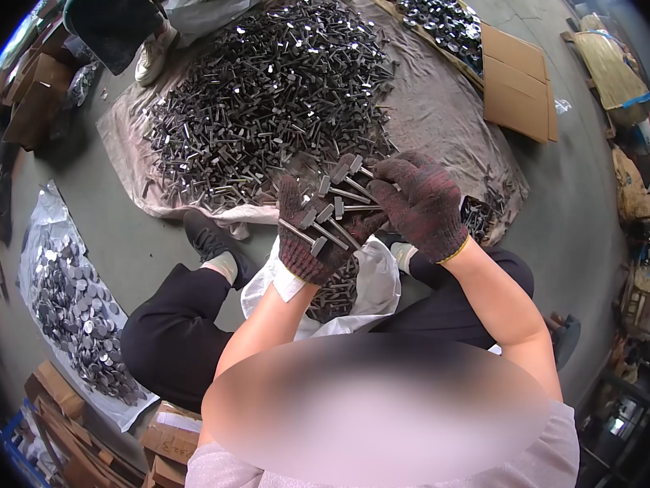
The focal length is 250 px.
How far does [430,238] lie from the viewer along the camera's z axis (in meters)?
0.24

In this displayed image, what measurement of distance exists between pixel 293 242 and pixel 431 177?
171 mm

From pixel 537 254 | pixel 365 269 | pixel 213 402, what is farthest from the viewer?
pixel 537 254

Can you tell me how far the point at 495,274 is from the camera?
24.1 centimetres

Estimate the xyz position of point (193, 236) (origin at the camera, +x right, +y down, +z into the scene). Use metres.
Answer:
(-0.329, -0.020, 0.564)

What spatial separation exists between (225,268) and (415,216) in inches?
16.25

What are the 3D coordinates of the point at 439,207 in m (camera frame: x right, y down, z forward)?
(0.110, -0.036, 0.221)

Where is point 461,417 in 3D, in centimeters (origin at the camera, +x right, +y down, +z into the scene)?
(14.2, 18.3, 18.4)

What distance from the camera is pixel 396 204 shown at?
0.25 meters

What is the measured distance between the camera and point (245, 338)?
281mm

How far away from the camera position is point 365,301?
476 mm

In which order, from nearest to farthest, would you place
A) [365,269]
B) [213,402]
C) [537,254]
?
[213,402] → [365,269] → [537,254]

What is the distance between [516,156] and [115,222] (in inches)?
56.41

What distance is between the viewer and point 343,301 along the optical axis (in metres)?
0.57

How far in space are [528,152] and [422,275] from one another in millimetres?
774

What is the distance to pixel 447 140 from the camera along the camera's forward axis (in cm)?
67.4

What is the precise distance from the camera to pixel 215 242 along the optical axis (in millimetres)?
545

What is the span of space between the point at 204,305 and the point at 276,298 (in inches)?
6.37

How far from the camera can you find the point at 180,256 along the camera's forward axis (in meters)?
0.66

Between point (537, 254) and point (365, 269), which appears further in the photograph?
point (537, 254)

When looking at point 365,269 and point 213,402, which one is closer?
point 213,402

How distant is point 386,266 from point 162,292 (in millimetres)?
374
